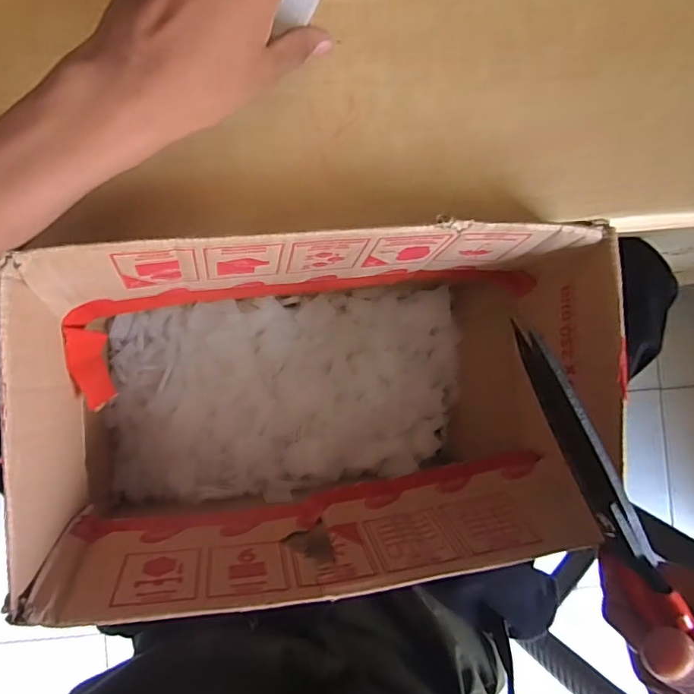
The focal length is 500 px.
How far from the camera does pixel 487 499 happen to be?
0.979ft

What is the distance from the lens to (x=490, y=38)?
315 millimetres

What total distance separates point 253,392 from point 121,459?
123mm

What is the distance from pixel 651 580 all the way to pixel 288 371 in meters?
0.280

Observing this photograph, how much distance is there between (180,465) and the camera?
394 mm

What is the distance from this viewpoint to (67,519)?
0.261 m

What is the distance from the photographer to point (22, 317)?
0.225 m

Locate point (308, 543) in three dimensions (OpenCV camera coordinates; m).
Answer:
(-0.023, 0.110, 0.276)

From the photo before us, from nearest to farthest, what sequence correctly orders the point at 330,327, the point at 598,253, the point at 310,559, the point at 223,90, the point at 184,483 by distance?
the point at 223,90
the point at 310,559
the point at 598,253
the point at 184,483
the point at 330,327

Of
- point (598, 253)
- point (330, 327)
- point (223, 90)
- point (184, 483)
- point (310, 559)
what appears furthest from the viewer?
point (330, 327)

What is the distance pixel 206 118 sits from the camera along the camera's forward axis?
0.236m

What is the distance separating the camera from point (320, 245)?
26.2 cm

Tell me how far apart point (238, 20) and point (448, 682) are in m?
0.455

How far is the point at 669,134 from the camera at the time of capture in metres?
0.327

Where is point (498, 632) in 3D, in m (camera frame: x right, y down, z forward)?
(0.126, 0.246, 0.442)

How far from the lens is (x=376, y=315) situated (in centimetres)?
45.2

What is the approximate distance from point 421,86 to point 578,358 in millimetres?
185

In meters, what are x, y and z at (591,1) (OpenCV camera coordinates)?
(0.143, -0.206, 0.325)

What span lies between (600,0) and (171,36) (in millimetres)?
262

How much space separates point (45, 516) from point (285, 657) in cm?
19.1

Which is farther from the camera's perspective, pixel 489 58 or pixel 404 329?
pixel 404 329

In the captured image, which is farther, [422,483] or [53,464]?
[422,483]

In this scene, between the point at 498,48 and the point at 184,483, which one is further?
the point at 184,483
